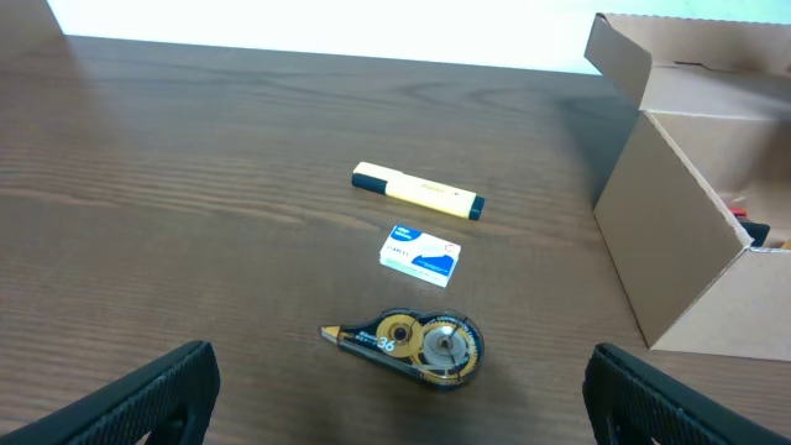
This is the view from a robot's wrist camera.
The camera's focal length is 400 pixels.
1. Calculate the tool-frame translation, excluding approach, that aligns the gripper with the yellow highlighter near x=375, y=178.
left by 0.8 inches / down by 1.9 inches
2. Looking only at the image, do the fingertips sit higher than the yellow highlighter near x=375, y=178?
no
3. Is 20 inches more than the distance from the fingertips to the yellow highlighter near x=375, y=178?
yes
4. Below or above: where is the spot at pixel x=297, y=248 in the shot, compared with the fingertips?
above
